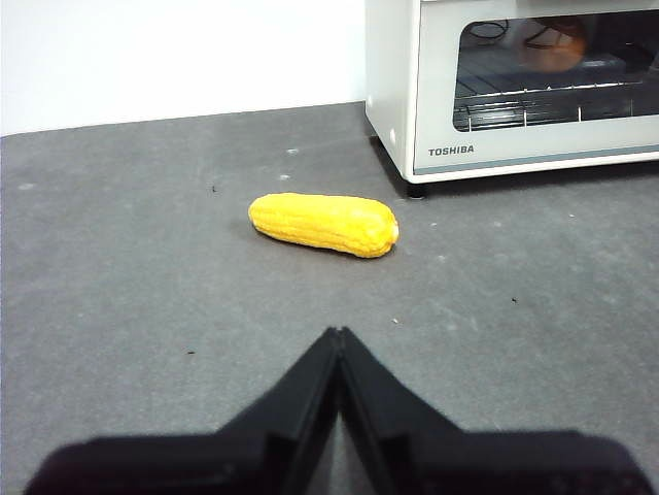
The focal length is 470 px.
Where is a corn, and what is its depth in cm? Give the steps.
Pixel: (348, 224)
Edge pixels: (318, 247), (329, 196)
Size in the image = sqrt((329 - 318)**2 + (247 - 196)**2) = 52 px
Physical size ~ 4.1 cm
Depth = focal length * physical size / size in the image = 470 * 4.1 / 52 = 37.1 cm
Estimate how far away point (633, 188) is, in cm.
44.6
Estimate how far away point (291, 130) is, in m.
0.642
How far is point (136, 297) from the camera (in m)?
0.344
